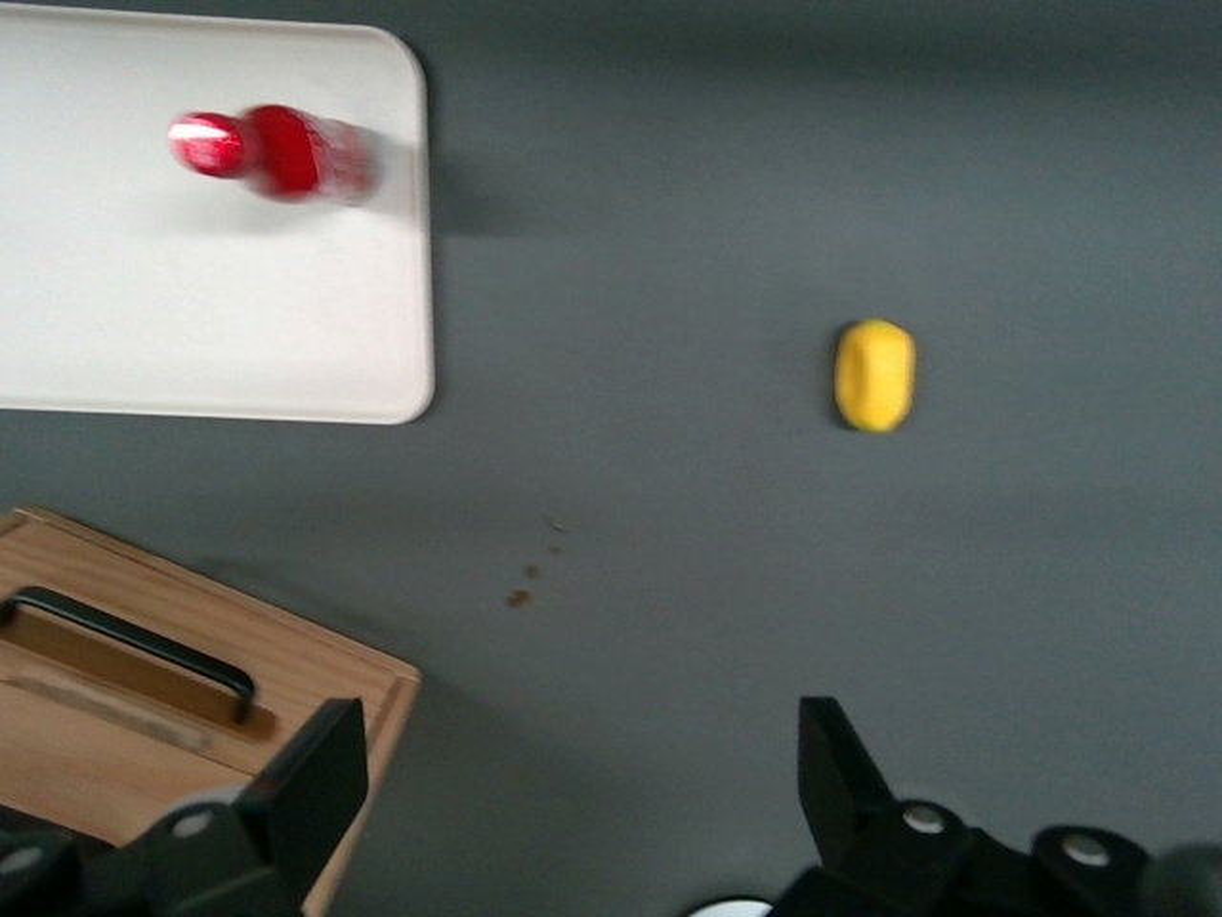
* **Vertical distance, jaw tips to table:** 41.8 cm
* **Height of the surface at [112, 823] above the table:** 22.1 cm
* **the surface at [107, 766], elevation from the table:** 19.3 cm
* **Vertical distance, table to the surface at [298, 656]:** 4.9 cm
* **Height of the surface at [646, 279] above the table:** 0.0 cm
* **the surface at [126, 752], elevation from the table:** 18.1 cm
